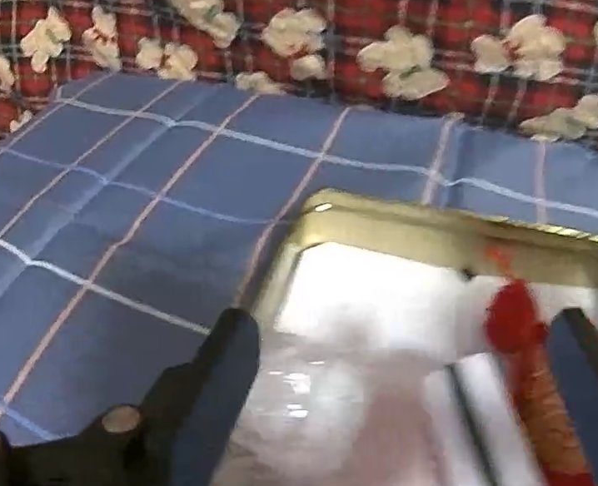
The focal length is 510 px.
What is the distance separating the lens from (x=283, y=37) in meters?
0.424

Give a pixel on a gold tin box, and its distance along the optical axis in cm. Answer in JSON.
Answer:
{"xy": [467, 229], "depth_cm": 26.7}

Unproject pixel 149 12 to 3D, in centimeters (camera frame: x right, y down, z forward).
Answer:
(-15.9, -22.3, 45.8)

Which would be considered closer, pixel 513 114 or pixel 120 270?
pixel 120 270

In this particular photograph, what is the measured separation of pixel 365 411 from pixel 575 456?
0.094 m

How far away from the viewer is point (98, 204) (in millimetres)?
343

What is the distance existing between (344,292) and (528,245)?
0.105 meters

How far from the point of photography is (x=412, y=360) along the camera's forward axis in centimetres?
24.1

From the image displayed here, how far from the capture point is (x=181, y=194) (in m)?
0.353

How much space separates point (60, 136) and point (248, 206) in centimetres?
20.1

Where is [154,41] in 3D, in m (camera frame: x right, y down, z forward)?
(-0.157, -0.202, 0.486)

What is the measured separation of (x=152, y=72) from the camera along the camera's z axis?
0.511 m

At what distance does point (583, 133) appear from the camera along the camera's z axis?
402 mm

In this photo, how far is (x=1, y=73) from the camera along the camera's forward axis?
0.562m

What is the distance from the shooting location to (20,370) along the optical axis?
0.786 feet

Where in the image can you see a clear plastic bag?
(301, 408)

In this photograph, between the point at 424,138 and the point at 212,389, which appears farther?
the point at 424,138

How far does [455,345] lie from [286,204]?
157 millimetres

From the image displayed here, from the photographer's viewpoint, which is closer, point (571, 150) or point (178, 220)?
point (178, 220)
